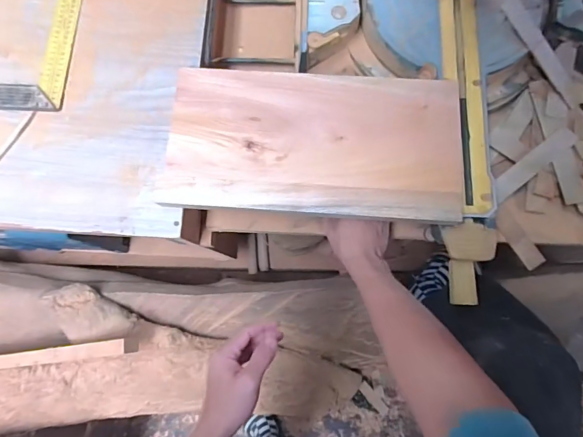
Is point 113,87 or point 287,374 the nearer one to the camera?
point 113,87

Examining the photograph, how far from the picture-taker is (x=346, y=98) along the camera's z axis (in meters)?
0.562

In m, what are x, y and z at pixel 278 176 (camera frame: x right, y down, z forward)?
(-0.020, -0.062, 0.551)

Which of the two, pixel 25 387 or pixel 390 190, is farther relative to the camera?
pixel 25 387

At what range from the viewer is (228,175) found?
55.3 cm

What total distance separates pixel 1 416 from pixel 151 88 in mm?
1040

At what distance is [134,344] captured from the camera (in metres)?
0.961

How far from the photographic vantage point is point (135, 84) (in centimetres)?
61.2

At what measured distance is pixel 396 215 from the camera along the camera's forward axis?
53.6 centimetres

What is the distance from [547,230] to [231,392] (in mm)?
573

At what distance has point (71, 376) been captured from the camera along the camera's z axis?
1050 millimetres

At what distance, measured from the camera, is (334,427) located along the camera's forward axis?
54.15 inches

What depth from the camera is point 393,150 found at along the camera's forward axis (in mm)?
552

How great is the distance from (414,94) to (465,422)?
0.415 m

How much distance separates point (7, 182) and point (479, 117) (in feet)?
2.399

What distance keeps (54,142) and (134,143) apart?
130 millimetres

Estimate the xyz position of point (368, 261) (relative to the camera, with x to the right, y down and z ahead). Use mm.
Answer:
(107, 59, 545)

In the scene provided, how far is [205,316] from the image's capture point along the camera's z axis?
3.530ft

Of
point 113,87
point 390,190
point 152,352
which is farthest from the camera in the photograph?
point 152,352

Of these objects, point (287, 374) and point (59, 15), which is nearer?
point (59, 15)

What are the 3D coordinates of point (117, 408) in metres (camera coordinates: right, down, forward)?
(-0.477, 0.517, 1.086)

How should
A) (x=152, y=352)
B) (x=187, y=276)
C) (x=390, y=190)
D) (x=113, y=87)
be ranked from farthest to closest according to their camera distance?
(x=187, y=276), (x=152, y=352), (x=113, y=87), (x=390, y=190)

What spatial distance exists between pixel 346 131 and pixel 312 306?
58.9cm
